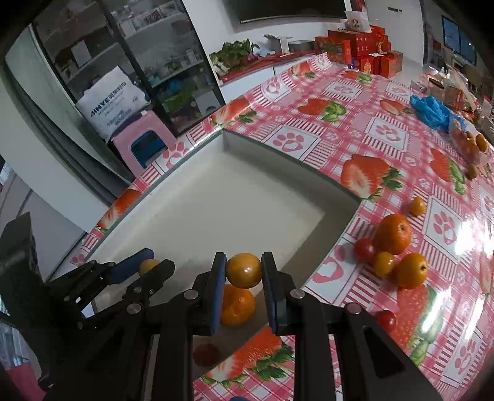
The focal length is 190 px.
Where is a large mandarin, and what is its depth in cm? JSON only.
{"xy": [394, 233], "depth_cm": 12.8}
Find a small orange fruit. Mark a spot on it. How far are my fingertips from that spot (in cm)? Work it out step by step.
Where the fingertips would meet: at (243, 262), depth ≈ 12.9 cm
Small orange fruit: at (244, 270), depth ≈ 10.4 cm
Ahead = object depth − fingertip depth = 10.4 − 12.9 = -2.5 cm
Right of the fingertips ≈ 0.0 cm
Down from the fingertips ≈ -0.2 cm
Total distance = √(ahead² + right² + down²) = √((-2.5)² + 0.0² + (-0.2)²) = 2.5 cm
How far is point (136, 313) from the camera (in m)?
0.06
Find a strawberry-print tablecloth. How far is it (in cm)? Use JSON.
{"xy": [386, 133], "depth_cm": 22.6}
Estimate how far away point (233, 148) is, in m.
0.28
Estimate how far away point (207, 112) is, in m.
1.37
